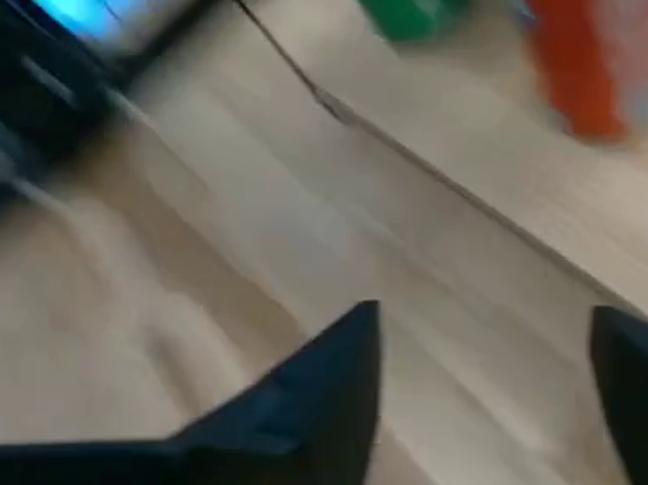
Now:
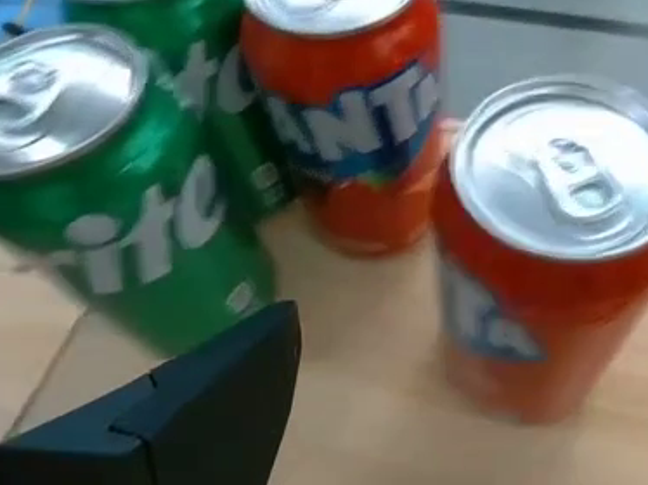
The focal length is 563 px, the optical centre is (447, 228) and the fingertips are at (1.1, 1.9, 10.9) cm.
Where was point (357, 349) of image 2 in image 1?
[499, 68]
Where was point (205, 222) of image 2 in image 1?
out of view
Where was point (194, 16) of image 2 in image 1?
out of view
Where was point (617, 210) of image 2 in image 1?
out of view
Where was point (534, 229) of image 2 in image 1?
out of view
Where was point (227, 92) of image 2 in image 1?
out of view
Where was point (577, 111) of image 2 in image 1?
out of view
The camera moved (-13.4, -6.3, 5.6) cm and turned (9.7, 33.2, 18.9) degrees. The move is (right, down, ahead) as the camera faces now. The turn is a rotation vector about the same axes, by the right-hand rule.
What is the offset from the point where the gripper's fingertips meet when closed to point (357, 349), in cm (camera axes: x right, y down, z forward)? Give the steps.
In image 1: (499, 68)
Lens distortion: small
With the camera's turn undone = (499, 68) rotated by (-9.7, -33.2, -18.9) degrees = (110, 202)
Disparity in x = 110 - 357 = -247 px
Pixels from centre = 110 - 447 = -337 px
Depth = (focal length * move right - pixels from centre * move ahead) / disparity = (563 * (-13.4) - (-337) * 5.6) / (-247) = (-7544.2 - (-1887.2)) / (-247) = -5657 / (-247) = 22.9 cm
Right of the camera = (x - centre x) * depth / focal length = (357 - 447) * 22.9 / 563 = -3.7 cm
Down from the camera = (y - centre y) * depth / focal length = (349 - 228) * 22.9 / 563 = 4.9 cm
From the fingertips = (right, down, depth) - fingertips = (-3.7, 4.9, 22.9) - (1.1, 1.9, 10.9) = (-4.8, 3.0, 12.0) cm
Between the fingers? no
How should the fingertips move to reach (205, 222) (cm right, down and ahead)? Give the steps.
In image 1: out of view, so can't triangulate
Estimated depth: about 17.5 cm
Right of the camera = (x - centre x) * depth / focal length = (205 - 447) * 17.5 / 563 = -7.5 cm
Down from the camera = (y - centre y) * depth / focal length = (222 - 228) * 17.5 / 563 = -0.2 cm
From the fingertips = (right, down, depth) - fingertips = (-7.5, -0.2, 17.5) - (1.1, 1.9, 10.9) = (-8.6, -2.1, 6.6) cm
Between the fingers? no
